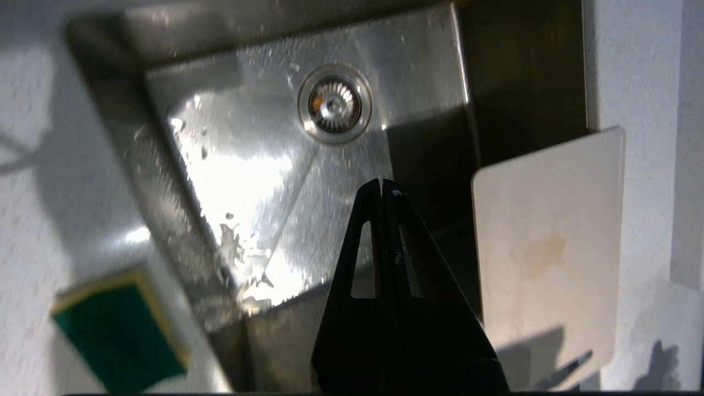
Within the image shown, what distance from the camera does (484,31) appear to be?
53.8 centimetres

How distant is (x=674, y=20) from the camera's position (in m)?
0.44

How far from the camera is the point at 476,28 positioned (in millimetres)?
550

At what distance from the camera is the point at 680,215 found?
0.52 m

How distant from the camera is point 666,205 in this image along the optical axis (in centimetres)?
52.8

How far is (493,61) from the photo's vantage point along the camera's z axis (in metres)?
0.54

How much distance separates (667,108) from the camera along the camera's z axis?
479mm

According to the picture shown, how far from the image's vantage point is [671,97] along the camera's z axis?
1.546 feet
